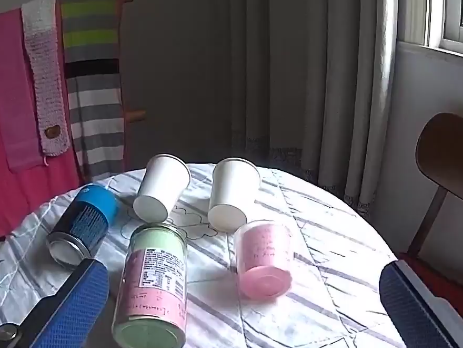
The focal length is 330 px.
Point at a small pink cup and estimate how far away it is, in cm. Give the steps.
Position in the image: (263, 244)
Edges: (263, 220), (263, 299)
Size in the image = 299 - 220 = 79 px
True size ≈ 8.3 cm
Distance = focal length * true size / size in the image = 330 * 8.3 / 79 = 34.7 cm
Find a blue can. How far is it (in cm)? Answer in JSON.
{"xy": [77, 237], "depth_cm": 33.2}
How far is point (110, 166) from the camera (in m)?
1.132
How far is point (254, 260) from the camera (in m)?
0.304
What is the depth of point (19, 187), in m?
0.964
